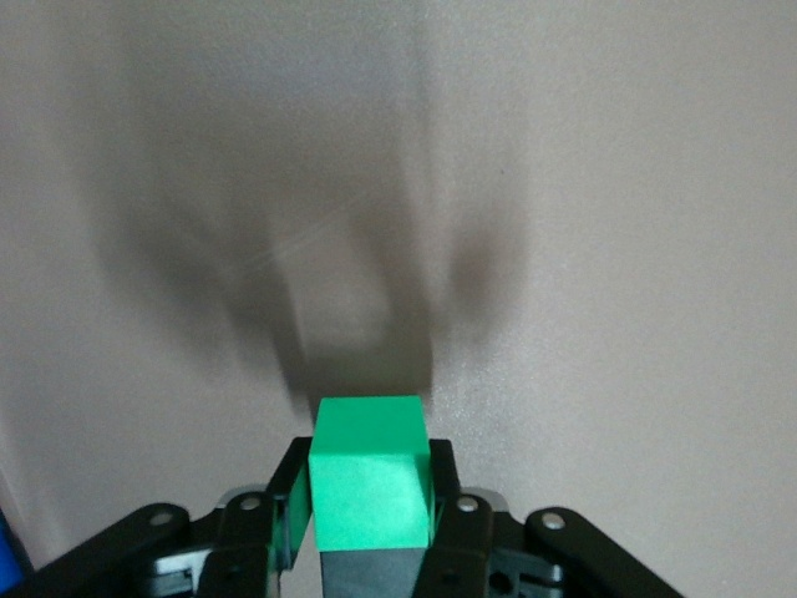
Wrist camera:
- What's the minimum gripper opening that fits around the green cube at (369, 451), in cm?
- It's about 3.4 centimeters across.
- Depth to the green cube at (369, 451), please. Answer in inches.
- That's 5.5 inches.
